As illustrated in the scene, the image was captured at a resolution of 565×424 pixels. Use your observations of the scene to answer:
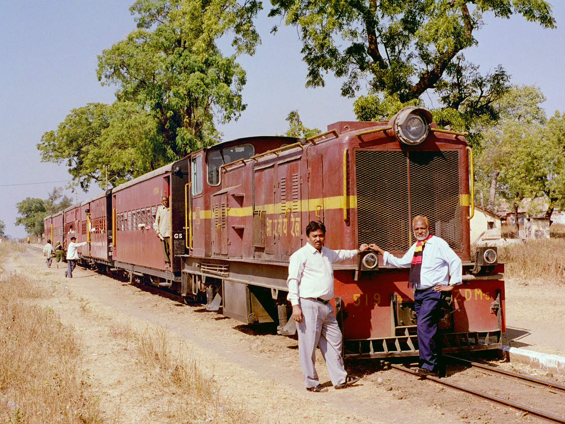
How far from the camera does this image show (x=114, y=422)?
5.02 meters

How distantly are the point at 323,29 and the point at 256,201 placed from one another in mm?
8268

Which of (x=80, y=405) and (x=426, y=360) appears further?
(x=426, y=360)

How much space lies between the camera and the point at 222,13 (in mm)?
18917

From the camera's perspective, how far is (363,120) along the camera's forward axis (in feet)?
52.9

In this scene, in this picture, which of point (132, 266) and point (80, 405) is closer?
point (80, 405)

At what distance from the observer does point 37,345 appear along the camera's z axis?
8.10 m

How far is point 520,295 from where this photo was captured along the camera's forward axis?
14371 mm

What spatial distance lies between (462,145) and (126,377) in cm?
529

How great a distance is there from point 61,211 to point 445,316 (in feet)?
118

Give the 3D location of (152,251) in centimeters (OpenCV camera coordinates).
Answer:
(-342, 105, 1518)

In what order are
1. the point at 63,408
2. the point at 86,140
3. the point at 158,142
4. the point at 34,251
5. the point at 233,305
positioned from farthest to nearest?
the point at 34,251, the point at 86,140, the point at 158,142, the point at 233,305, the point at 63,408

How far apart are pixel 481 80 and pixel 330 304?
502 inches

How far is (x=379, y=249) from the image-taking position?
22.2 feet

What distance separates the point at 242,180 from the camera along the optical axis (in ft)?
34.3

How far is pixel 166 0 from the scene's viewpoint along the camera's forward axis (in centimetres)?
3534

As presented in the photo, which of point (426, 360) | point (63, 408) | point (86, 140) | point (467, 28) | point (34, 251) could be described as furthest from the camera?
point (34, 251)

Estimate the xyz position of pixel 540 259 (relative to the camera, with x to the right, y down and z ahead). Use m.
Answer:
(7.90, 1.47, 17.51)

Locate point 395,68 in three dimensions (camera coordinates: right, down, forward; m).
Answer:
(3.20, -4.04, 16.21)

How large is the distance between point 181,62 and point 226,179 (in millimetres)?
20930

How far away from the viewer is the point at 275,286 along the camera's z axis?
840cm

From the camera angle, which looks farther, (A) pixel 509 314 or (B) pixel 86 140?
(B) pixel 86 140

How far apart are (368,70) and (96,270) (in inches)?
680
